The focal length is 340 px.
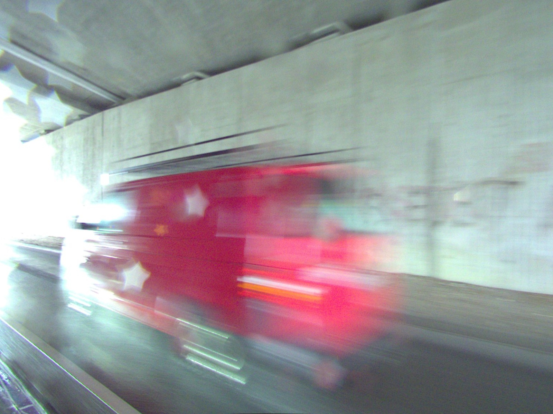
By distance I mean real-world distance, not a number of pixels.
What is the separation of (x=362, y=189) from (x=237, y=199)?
110 cm

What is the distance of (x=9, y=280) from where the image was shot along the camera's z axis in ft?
24.8

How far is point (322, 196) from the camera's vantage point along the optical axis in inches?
92.9

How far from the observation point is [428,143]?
6.59 meters

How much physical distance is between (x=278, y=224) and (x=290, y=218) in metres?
0.11

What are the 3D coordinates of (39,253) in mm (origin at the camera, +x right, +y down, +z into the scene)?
(-8960, 1718, 12946)

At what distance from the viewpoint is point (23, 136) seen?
23603 millimetres

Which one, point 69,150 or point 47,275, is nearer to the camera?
point 47,275

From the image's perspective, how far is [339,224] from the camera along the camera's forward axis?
7.12 feet

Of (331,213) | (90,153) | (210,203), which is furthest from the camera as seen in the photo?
(90,153)

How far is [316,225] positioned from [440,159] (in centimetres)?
514

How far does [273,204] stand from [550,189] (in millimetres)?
5115

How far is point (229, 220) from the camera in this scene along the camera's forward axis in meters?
2.88

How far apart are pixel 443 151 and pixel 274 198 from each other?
16.5ft

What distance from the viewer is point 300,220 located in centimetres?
238

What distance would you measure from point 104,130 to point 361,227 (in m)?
16.6

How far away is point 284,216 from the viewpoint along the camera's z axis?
2.49m

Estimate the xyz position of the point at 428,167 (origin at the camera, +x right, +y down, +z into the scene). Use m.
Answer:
(2.89, -0.74, 6.60)

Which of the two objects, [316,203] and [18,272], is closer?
[316,203]

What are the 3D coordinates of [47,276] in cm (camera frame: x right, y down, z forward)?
(-533, 158, 798)

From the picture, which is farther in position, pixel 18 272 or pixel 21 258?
pixel 21 258

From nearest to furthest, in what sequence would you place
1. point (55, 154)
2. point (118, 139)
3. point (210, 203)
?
point (210, 203)
point (118, 139)
point (55, 154)

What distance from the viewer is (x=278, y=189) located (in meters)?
2.60
